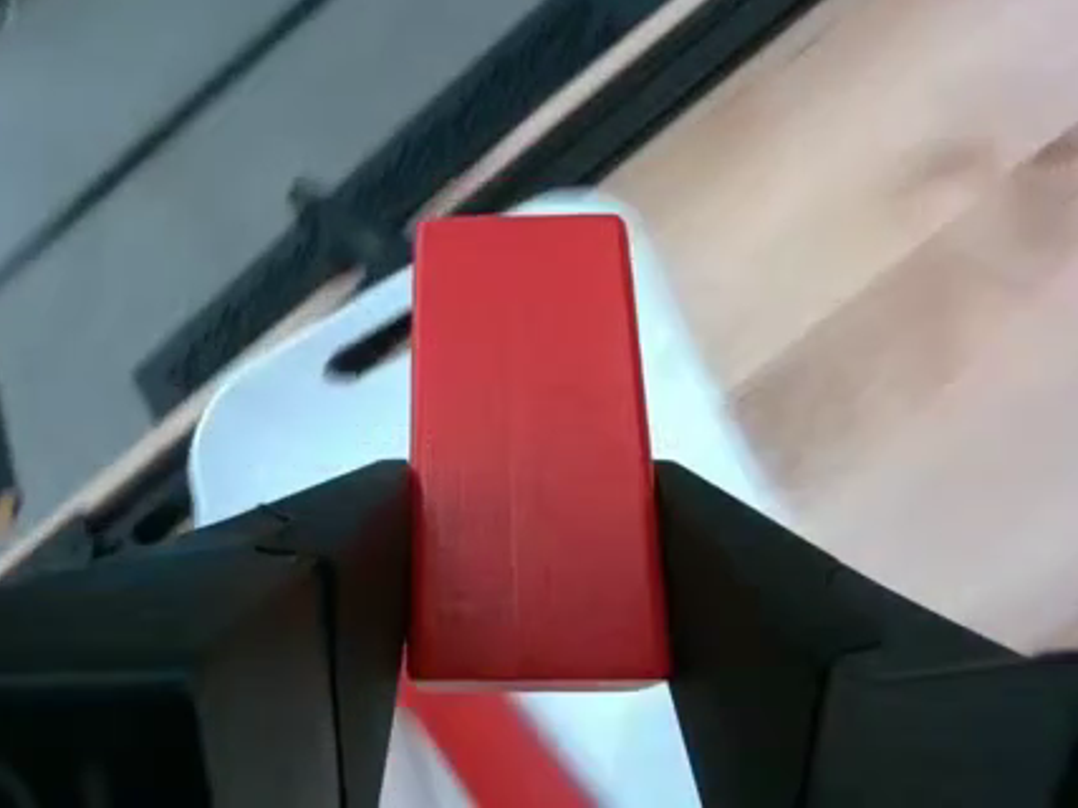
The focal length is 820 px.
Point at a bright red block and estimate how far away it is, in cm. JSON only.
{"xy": [533, 468], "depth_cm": 9.7}
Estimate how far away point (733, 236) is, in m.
0.283
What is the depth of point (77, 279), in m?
1.733
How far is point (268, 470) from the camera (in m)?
0.257
